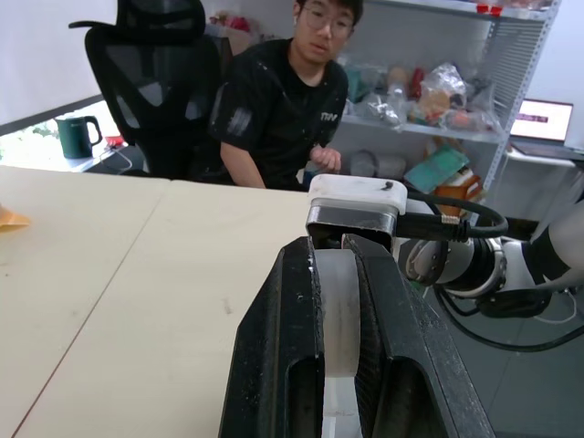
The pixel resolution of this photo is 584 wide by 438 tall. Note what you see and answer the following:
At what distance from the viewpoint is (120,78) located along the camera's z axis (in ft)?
3.222

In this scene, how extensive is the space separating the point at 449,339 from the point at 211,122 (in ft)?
3.669

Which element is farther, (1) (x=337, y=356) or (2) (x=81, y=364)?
(2) (x=81, y=364)

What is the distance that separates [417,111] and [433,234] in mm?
1451

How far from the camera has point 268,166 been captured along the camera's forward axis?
1145 mm

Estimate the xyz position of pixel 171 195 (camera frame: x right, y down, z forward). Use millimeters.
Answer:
(-211, -44, 641)

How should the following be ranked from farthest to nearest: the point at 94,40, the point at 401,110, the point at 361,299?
the point at 401,110
the point at 94,40
the point at 361,299

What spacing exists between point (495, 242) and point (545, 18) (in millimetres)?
1371

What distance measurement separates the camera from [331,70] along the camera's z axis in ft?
3.439

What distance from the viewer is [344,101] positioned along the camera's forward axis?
111.4 centimetres

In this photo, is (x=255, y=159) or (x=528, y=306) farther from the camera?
(x=255, y=159)

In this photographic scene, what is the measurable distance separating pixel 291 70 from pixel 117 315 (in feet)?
2.725

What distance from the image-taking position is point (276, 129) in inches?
42.44

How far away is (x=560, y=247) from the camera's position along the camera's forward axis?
291mm

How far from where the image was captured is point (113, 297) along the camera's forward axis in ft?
1.350

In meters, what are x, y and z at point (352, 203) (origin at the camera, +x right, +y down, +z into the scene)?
(0.026, -0.007, 0.151)

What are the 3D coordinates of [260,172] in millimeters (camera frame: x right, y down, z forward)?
(-94, -155, 1155)

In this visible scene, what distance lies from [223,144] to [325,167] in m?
0.320

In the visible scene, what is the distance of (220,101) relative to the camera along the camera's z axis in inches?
41.79

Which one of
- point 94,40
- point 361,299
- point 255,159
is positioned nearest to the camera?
point 361,299

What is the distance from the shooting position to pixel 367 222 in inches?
5.71

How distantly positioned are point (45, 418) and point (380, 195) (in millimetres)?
323

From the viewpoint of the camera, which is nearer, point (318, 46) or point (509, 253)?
point (509, 253)
